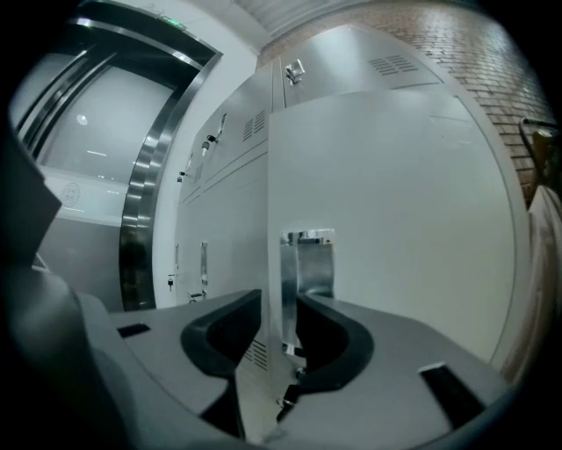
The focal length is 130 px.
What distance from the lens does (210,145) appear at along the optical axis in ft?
1.305

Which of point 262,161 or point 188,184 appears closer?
point 262,161

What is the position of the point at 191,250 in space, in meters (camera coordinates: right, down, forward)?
(-0.273, 0.086, 0.359)

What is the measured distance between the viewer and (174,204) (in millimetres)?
542

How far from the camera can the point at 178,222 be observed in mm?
496

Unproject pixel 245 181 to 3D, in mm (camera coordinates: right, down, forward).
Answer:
(-66, -76, 234)

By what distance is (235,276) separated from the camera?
218 mm

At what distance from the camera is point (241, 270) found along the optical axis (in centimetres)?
21.1

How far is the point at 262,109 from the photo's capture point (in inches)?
9.75

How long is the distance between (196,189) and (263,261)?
382mm

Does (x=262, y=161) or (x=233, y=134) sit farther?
(x=233, y=134)

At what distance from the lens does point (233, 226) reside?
238mm

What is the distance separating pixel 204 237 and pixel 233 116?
0.372 m

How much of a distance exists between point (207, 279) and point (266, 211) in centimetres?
23.4

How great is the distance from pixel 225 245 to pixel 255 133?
0.237 meters

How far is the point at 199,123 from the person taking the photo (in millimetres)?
669

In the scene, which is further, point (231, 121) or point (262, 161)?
point (231, 121)
